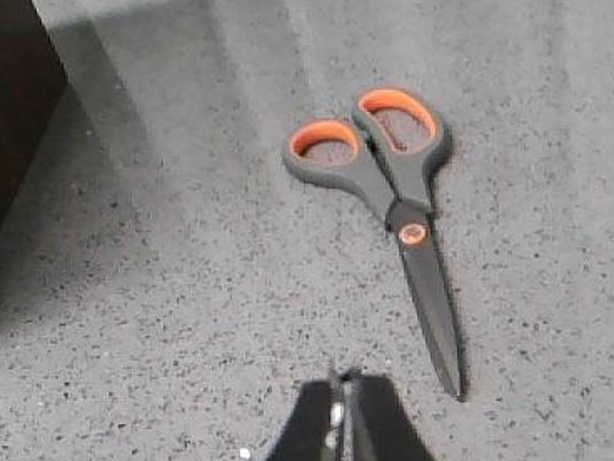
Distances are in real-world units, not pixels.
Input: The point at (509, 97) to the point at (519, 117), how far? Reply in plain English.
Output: The distance of the point at (509, 97) from the point at (519, 117) is about 2.0 centimeters.
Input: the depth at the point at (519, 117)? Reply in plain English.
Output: The point at (519, 117) appears at a camera distance of 38.0 centimeters.
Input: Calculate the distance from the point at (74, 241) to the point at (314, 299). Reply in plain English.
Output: Measured in 3D, the distance from the point at (74, 241) to the point at (314, 299) is 13.6 centimeters.
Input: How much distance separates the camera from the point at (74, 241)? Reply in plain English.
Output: From the viewpoint of this photo, the point at (74, 241) is 39.4 centimeters away.
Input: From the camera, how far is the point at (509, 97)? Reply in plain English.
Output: The distance from the camera to the point at (509, 97) comes out to 39.6 centimeters.
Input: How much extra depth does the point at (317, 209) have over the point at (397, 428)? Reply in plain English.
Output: Measured from the camera, the point at (317, 209) sits behind the point at (397, 428) by 27.1 centimeters.
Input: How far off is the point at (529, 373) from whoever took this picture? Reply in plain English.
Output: Measured from the camera, the point at (529, 373) is 27.1 centimeters away.
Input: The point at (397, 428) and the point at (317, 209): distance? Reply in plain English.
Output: Taking depth into account, the point at (397, 428) and the point at (317, 209) are 27.3 centimeters apart.
